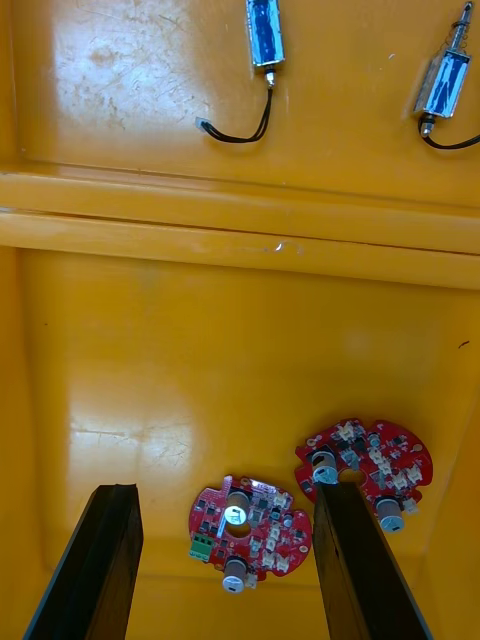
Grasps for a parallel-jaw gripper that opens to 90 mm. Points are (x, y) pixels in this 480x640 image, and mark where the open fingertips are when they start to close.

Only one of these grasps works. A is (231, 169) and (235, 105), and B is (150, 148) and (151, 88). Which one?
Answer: A

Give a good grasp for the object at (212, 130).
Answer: [[229, 165], [234, 106]]

